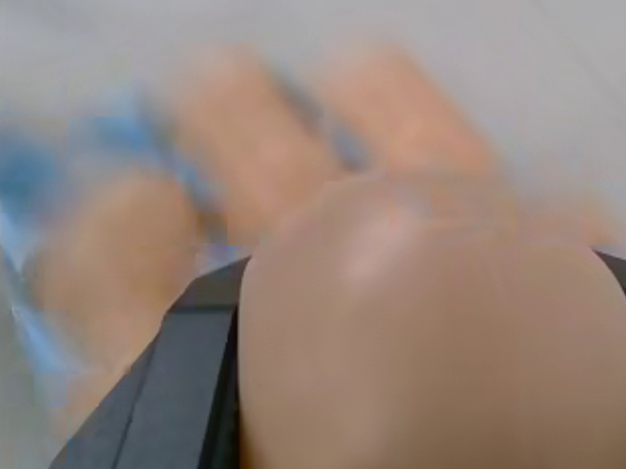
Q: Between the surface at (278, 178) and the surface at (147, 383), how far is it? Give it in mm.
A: 175 mm.
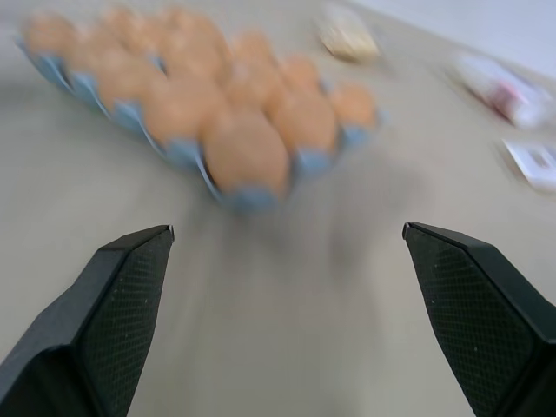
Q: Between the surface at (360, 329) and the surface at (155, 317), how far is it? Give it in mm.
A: 89 mm.
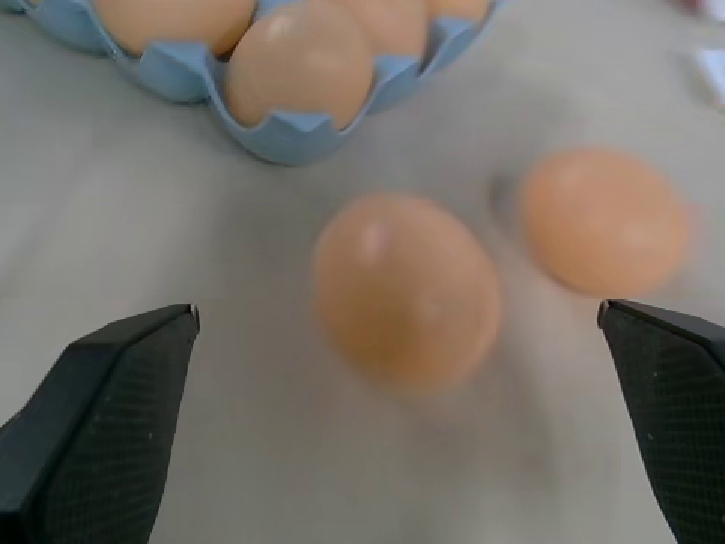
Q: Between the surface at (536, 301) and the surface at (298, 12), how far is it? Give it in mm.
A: 104 mm.
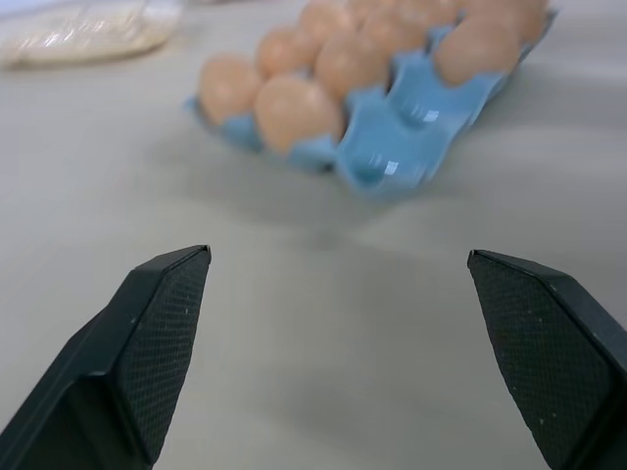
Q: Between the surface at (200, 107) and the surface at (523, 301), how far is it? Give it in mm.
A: 188 mm.
